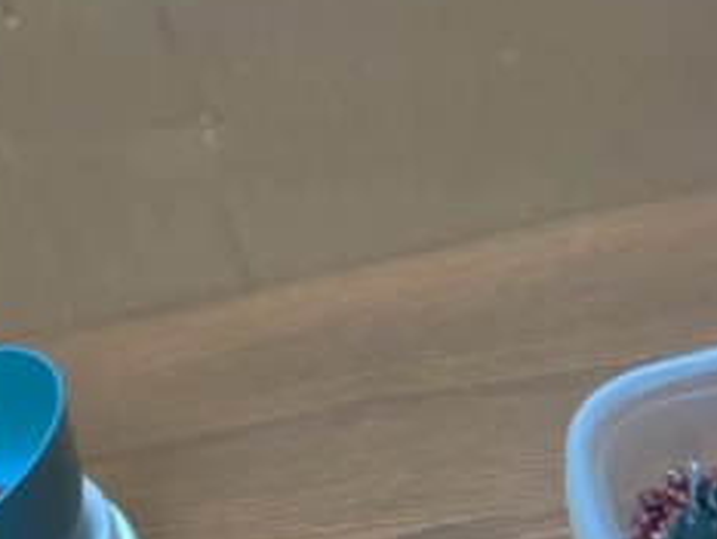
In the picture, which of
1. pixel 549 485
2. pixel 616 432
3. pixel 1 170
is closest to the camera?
pixel 616 432

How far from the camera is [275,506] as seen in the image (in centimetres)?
47.3

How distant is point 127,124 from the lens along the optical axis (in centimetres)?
63.7

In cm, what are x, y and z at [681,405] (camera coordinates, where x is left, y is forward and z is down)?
(-10.6, 36.3, 4.4)

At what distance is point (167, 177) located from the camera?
65.2 centimetres

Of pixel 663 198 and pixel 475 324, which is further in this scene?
pixel 663 198

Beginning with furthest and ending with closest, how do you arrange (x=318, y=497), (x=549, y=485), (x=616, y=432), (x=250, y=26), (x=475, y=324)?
(x=250, y=26) → (x=475, y=324) → (x=318, y=497) → (x=549, y=485) → (x=616, y=432)

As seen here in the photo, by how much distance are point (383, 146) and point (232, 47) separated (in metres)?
0.113

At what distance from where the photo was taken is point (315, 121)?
630mm

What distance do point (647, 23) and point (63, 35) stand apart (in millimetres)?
354

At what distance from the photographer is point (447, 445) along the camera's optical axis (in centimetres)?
48.1

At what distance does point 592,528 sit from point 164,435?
0.298 m

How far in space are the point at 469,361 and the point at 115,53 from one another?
29.0cm

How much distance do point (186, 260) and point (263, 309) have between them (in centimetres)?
6.9

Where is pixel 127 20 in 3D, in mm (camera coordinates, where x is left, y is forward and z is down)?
(146, 607, -157)

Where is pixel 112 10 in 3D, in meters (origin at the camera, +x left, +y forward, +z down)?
(0.155, 0.605, -0.163)

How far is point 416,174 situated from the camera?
0.642 metres

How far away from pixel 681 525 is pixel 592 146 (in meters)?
0.545

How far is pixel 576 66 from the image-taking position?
609mm

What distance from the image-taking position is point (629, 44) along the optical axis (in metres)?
0.602

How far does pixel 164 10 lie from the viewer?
60.4 centimetres

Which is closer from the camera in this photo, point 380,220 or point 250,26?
point 250,26

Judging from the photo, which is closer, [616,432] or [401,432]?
[616,432]
